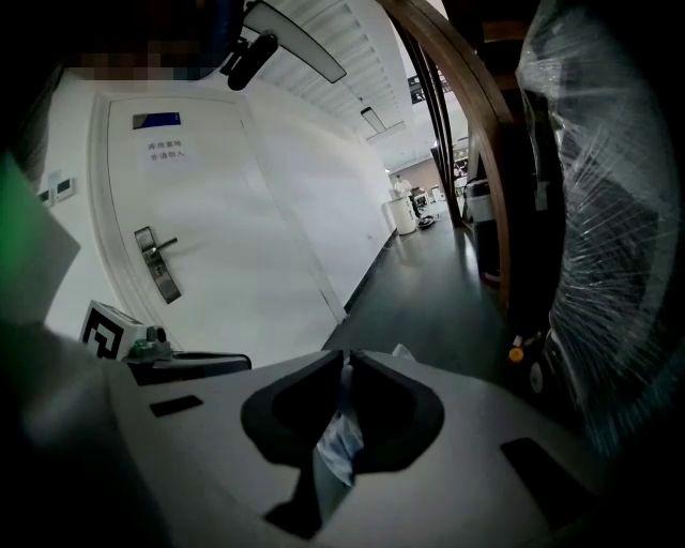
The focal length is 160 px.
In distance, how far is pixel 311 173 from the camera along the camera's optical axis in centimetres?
139.2

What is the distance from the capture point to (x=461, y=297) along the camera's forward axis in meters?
0.993

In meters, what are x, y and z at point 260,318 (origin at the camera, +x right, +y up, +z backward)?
(-0.466, -0.243, -0.799)

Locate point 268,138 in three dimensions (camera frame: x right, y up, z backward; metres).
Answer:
(-0.624, 1.073, -0.988)

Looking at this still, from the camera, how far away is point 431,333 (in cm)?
86.3

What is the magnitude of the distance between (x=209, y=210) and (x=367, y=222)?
1990 mm

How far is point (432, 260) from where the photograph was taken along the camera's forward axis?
1671 millimetres

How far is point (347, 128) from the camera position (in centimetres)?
254.5

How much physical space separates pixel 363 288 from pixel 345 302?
386 millimetres

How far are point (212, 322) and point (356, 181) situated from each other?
249.9cm

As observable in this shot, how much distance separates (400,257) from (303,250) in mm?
1455

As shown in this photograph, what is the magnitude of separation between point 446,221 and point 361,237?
202.3cm

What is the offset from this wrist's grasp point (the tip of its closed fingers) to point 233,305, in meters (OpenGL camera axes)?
(-0.547, -0.105, -0.587)

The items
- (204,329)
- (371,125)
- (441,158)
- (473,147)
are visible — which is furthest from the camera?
(371,125)

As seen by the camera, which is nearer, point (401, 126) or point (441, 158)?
point (441, 158)

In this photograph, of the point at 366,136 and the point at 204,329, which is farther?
the point at 366,136

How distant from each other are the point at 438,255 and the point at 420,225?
1.569 meters

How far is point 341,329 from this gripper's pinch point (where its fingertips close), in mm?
1234

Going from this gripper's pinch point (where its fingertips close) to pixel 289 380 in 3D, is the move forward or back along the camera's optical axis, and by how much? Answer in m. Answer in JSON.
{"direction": "back", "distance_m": 0.046}

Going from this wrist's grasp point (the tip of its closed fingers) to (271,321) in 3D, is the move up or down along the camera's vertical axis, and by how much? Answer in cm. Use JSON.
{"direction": "down", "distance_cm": 22.0}

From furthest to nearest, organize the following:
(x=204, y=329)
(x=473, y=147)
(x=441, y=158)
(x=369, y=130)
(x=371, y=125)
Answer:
(x=369, y=130) → (x=371, y=125) → (x=441, y=158) → (x=473, y=147) → (x=204, y=329)

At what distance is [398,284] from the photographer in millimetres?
1552

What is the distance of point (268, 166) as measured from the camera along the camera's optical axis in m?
0.975

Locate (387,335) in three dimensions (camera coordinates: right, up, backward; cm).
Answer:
(27.1, -40.8, -100.7)

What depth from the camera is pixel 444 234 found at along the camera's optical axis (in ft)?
7.208

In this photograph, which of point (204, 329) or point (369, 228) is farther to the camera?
point (369, 228)

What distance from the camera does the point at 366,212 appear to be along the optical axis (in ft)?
7.726
